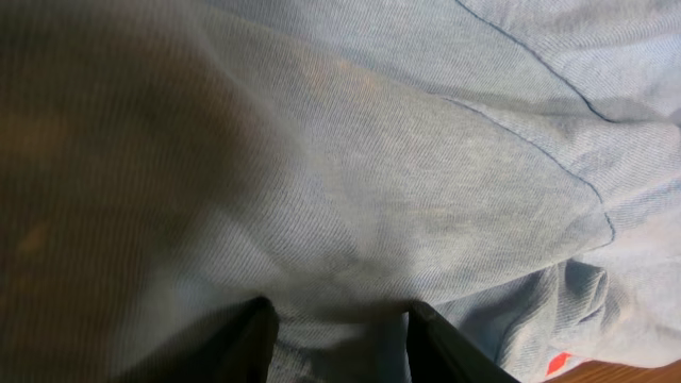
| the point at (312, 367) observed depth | 9.4 cm |
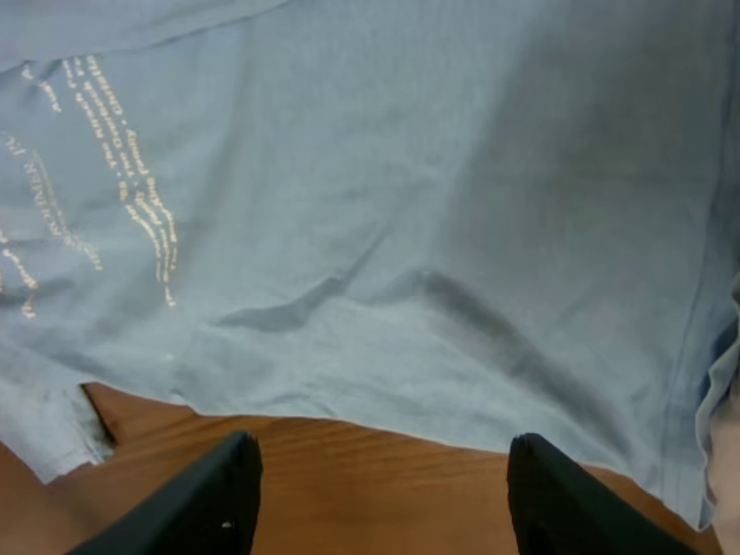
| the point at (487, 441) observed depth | 26.0 cm |
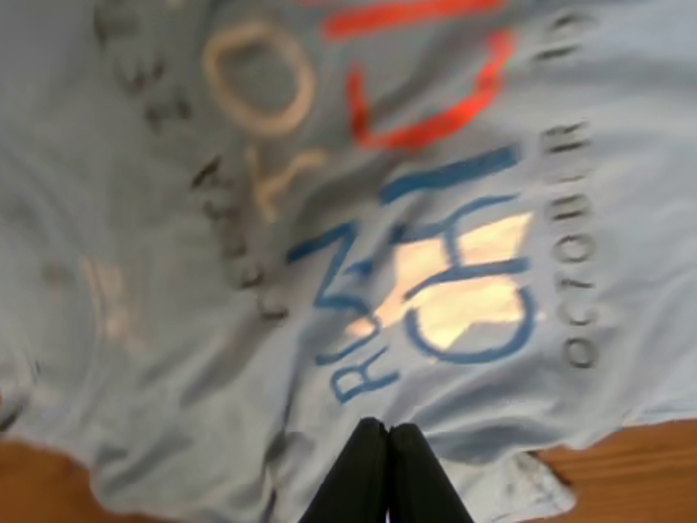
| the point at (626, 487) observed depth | 31.1 cm |
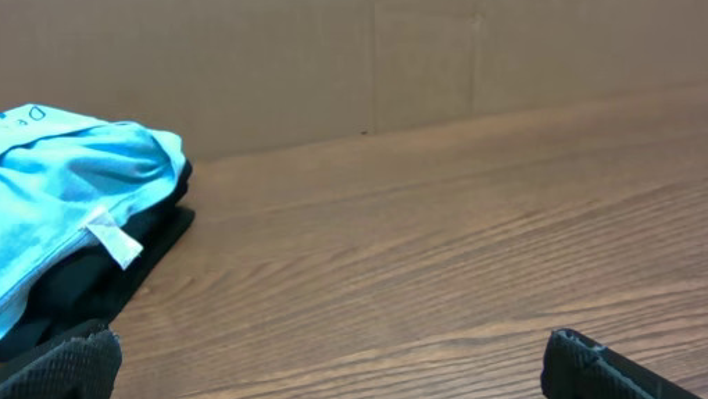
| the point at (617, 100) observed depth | 69.6 cm |
